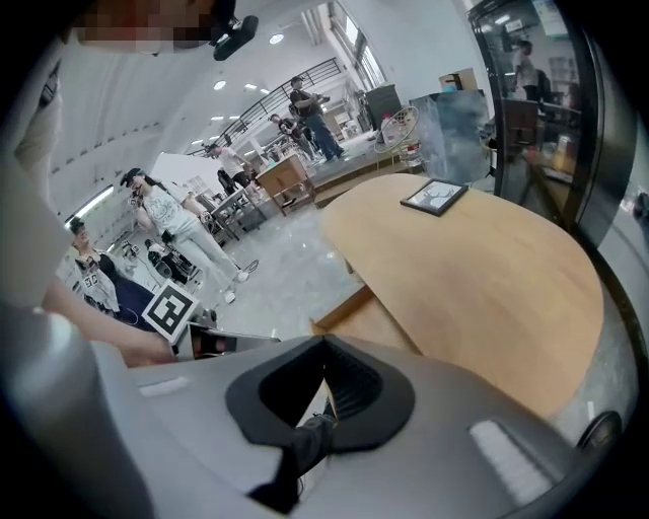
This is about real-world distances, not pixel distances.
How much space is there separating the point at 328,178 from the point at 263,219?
5.035 ft

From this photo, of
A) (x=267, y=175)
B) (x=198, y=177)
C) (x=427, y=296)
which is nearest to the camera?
(x=427, y=296)

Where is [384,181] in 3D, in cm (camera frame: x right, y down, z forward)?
(29.3, -37.2, 67.7)

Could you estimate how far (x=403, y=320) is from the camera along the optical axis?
10.05 inches

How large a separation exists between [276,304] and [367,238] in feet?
3.118

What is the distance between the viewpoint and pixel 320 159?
10.752 feet

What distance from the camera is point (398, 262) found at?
0.349 meters

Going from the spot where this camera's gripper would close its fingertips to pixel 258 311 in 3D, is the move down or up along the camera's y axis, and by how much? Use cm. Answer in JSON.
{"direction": "down", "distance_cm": 39.2}

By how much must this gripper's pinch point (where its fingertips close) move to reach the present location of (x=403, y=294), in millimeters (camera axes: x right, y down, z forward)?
(167, 22, 184)

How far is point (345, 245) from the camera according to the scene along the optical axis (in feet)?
1.578

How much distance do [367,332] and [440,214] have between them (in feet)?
1.296

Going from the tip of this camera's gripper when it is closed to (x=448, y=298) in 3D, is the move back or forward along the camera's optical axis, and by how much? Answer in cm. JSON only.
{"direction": "forward", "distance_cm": 13.0}

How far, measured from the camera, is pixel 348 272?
1.012 m

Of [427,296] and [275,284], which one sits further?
[275,284]

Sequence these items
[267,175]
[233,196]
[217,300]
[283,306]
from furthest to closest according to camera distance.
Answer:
[233,196], [267,175], [217,300], [283,306]

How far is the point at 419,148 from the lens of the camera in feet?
4.268

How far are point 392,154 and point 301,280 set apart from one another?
76.37 inches

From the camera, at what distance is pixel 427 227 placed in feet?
1.219

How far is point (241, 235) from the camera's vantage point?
302.2 centimetres

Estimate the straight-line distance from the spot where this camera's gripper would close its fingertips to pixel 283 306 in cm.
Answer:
107.7

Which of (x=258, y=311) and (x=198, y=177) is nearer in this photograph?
(x=258, y=311)

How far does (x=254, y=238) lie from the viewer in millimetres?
2475

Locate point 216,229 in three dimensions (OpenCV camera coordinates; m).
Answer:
(-2.668, -0.702, 3.289)

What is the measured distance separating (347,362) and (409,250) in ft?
1.130

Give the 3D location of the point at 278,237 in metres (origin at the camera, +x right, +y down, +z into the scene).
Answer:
(-0.624, -0.273, 1.998)

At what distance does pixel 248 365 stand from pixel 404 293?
0.303 metres

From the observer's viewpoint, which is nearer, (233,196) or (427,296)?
(427,296)
